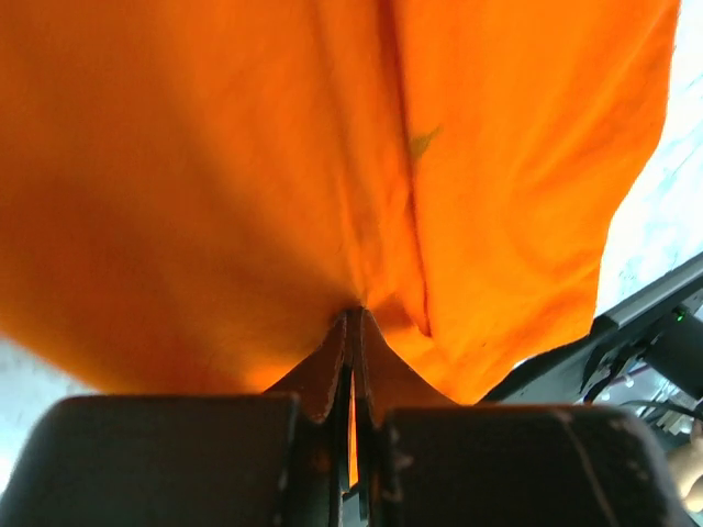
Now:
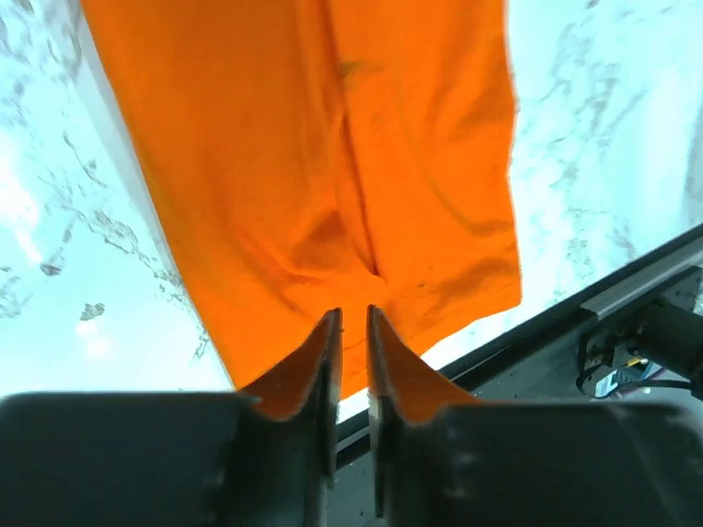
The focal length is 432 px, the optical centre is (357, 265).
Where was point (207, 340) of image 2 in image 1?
hidden
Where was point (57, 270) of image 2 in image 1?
out of view
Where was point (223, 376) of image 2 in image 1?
hidden
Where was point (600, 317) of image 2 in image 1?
[619, 327]
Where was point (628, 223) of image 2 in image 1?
[688, 232]
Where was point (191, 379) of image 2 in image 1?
hidden
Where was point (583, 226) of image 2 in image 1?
[649, 241]
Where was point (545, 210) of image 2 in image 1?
[623, 228]
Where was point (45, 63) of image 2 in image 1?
out of view
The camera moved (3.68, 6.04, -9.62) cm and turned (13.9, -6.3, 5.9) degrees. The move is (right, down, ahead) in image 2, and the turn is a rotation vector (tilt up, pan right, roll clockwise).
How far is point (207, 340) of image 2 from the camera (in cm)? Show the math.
In image 1: hidden, so can't triangulate
Depth ≈ 22.4 cm
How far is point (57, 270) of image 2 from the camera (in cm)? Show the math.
In image 1: out of view, so can't triangulate
Depth ≈ 18.0 cm
